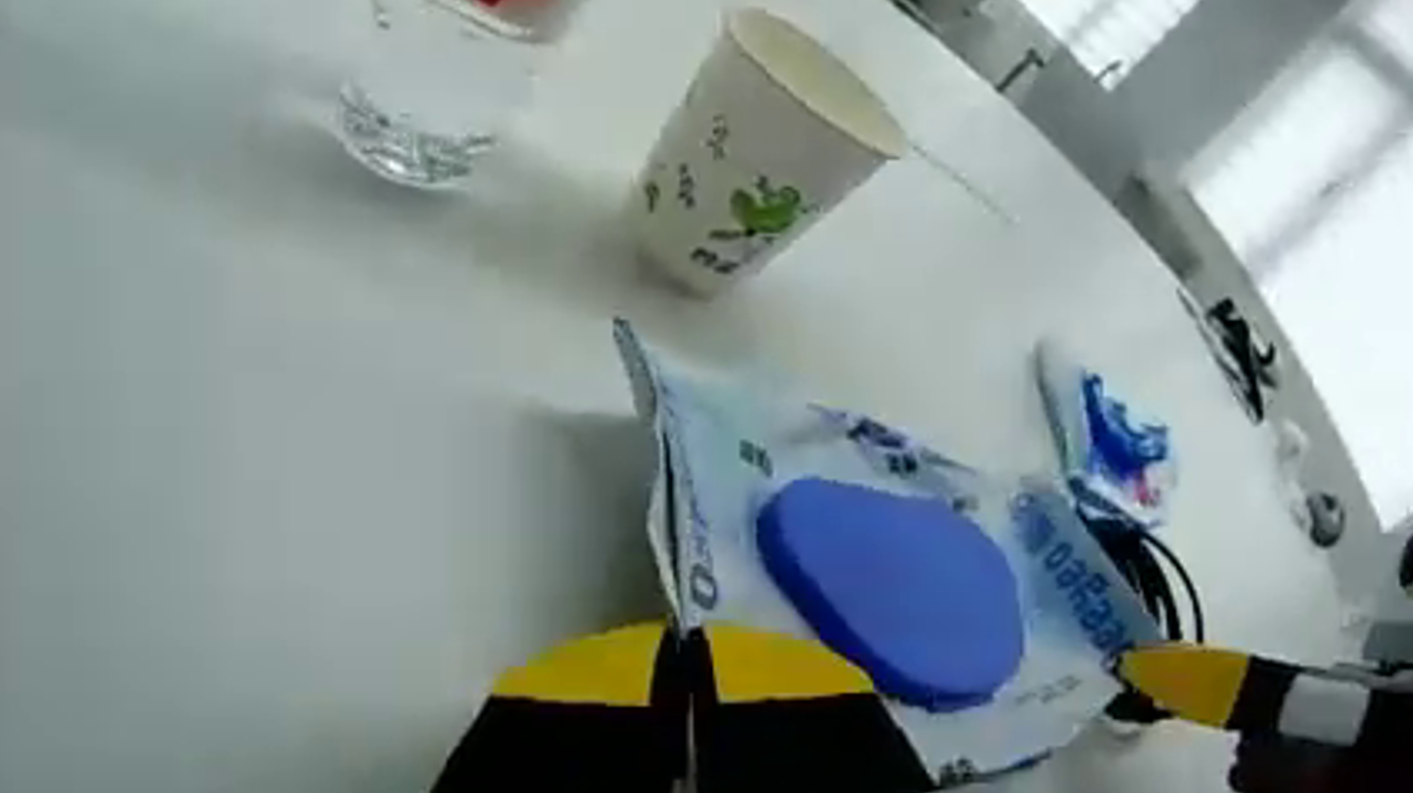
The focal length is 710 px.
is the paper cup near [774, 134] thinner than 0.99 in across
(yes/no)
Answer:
no
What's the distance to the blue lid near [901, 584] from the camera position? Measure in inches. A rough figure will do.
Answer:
Roughly 7 in from the viewpoint.
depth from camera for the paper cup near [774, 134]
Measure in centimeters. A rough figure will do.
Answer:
Roughly 19 cm.
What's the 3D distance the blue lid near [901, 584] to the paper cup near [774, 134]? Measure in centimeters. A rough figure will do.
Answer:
Close to 13 cm.
